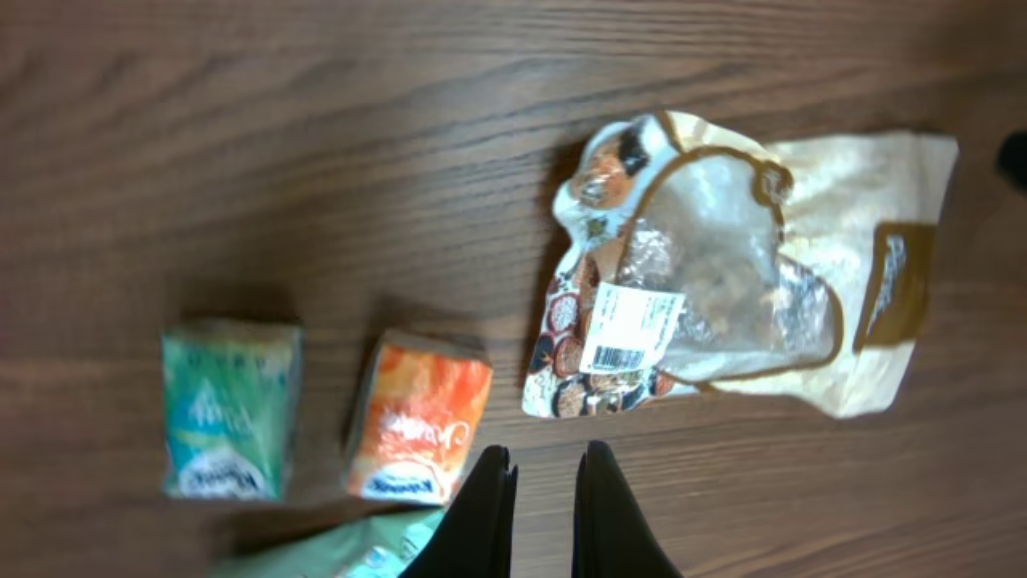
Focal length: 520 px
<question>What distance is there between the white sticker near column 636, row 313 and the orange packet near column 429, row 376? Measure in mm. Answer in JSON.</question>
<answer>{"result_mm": 97}</answer>
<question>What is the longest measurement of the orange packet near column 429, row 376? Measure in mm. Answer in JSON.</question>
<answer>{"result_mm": 76}</answer>
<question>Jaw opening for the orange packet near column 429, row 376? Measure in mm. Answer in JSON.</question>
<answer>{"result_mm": 52}</answer>
